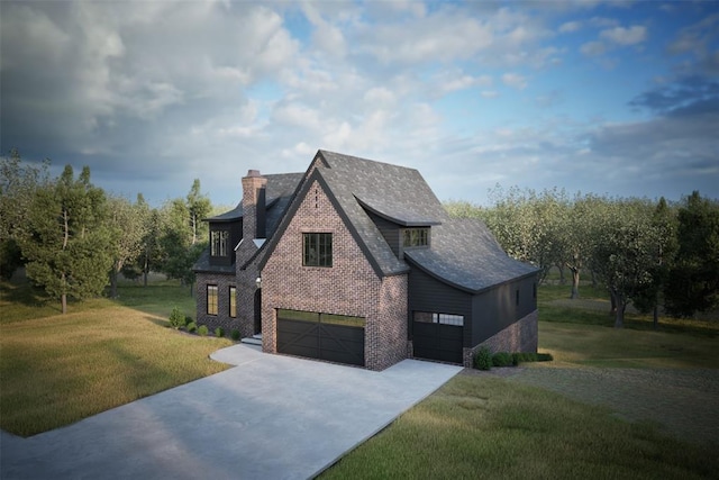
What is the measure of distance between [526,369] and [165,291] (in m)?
43.0

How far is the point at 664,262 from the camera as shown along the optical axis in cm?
4006

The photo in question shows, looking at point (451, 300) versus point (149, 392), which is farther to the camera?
point (451, 300)

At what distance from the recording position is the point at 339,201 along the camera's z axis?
20172 millimetres

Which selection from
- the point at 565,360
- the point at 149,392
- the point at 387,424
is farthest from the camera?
the point at 565,360

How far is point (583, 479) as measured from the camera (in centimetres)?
1047

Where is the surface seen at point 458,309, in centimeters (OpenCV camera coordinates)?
(430, 301, 2011)

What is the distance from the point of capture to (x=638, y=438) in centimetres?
1266

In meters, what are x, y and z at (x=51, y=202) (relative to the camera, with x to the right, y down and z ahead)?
(-22.32, -2.68, 33.69)

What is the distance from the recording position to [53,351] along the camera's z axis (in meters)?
23.2

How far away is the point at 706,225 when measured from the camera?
137ft

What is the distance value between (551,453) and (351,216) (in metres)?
11.7

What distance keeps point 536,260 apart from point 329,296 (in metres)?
37.9

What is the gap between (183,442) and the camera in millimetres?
12438

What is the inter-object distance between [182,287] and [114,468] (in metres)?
47.5

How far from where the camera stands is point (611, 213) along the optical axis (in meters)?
46.8

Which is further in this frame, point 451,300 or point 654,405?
point 451,300

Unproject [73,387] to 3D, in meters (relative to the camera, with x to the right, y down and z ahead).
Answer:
(-10.62, 5.46, 17.28)

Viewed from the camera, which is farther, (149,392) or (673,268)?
(673,268)

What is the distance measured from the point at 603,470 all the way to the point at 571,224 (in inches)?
1733

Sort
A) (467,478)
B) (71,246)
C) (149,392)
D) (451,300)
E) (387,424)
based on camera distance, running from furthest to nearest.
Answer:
1. (71,246)
2. (451,300)
3. (149,392)
4. (387,424)
5. (467,478)

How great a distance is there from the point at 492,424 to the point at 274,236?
12.8 m

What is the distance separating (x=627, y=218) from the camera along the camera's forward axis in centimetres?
4219
